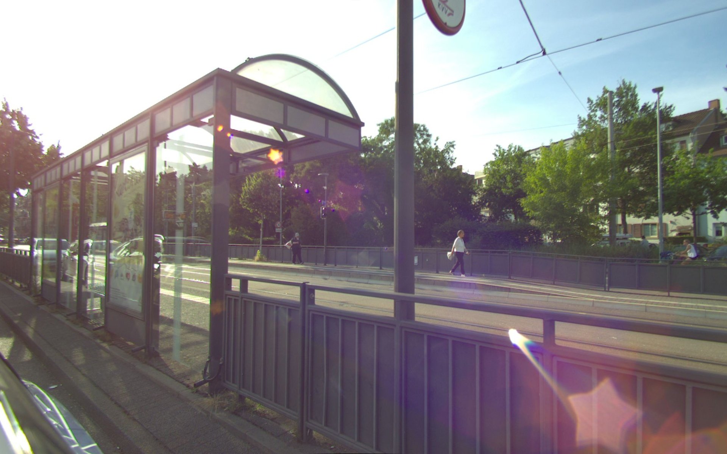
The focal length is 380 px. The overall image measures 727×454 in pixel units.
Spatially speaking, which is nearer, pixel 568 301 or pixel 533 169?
pixel 568 301

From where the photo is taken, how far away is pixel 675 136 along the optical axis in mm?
40957

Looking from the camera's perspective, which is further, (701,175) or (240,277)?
(701,175)

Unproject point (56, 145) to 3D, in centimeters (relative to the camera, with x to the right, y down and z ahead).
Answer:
(-1168, -302, 1462)

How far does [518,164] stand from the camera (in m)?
30.6

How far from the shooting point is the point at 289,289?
12174mm

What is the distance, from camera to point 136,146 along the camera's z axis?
431cm

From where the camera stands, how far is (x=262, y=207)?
2155 centimetres

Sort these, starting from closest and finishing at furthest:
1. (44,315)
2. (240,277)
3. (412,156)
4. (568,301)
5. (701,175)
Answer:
(412,156) < (44,315) < (568,301) < (240,277) < (701,175)

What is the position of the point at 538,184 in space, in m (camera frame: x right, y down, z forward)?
(11.79, -2.59, 24.63)

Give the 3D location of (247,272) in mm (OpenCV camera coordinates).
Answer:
(-5412, 2219, 18423)

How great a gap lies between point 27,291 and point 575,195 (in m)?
24.3

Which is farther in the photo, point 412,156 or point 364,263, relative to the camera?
point 364,263

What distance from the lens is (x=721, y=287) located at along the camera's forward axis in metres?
9.60

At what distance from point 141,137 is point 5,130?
13.9m

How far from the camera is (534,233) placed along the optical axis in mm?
23877

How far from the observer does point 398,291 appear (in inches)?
470

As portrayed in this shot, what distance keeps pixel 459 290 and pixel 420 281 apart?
4.61ft

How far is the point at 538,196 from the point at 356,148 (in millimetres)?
24227

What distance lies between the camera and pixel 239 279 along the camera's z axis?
50.4ft

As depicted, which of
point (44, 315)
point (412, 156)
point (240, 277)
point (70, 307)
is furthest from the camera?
point (240, 277)

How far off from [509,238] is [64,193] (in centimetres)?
2240

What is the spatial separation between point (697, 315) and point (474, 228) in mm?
19642
